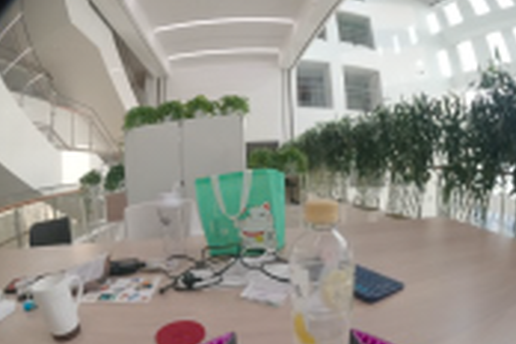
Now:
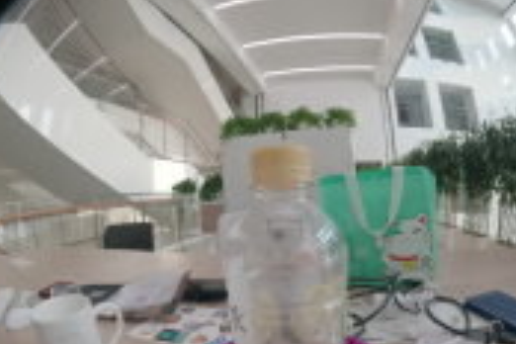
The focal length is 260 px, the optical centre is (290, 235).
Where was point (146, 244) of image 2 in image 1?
[65, 238]
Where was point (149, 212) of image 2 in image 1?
[59, 205]
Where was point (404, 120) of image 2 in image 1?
[305, 100]
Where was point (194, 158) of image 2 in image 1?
[97, 146]
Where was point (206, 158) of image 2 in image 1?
[108, 145]
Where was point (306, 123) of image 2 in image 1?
[202, 110]
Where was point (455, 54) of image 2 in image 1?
[367, 39]
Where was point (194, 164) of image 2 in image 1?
[97, 152]
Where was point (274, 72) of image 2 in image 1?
[180, 55]
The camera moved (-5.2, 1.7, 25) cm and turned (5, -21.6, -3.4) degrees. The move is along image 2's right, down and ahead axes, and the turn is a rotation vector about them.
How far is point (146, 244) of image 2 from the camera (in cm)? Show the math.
In image 1: (65, 238)
Lens distortion: too large to triangulate
Depth by eye ≈ 145.9 cm
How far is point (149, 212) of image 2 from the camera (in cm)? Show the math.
In image 1: (59, 205)
Lens distortion: too large to triangulate
Depth by eye ≈ 452.0 cm
